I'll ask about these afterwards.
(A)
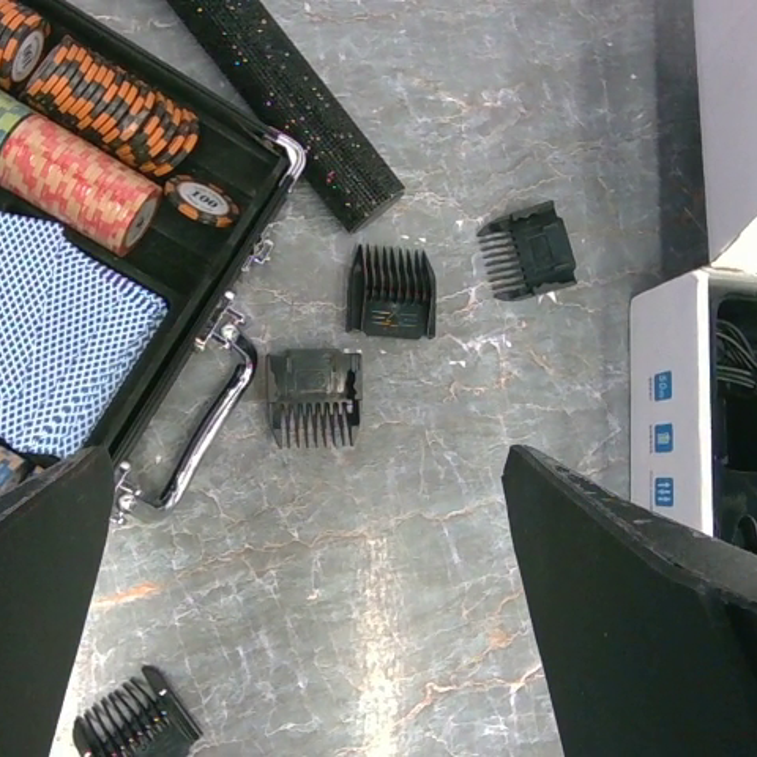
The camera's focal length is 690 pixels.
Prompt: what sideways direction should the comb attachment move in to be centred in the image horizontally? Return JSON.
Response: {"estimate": "left"}

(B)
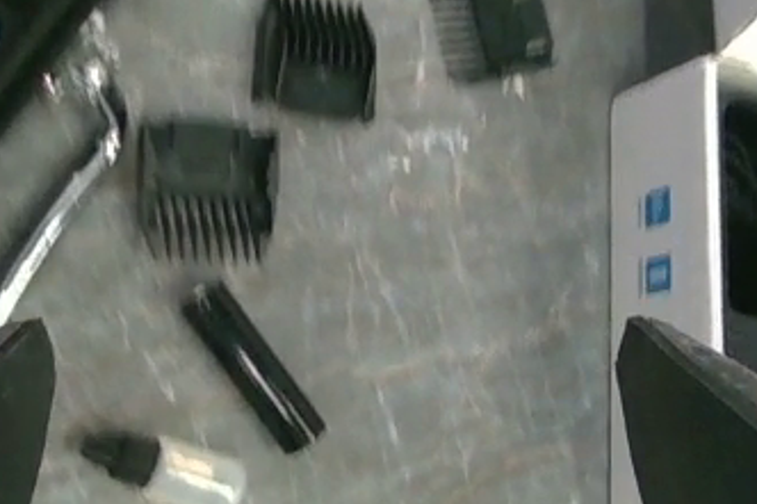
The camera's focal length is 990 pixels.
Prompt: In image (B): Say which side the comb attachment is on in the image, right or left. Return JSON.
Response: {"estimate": "left"}

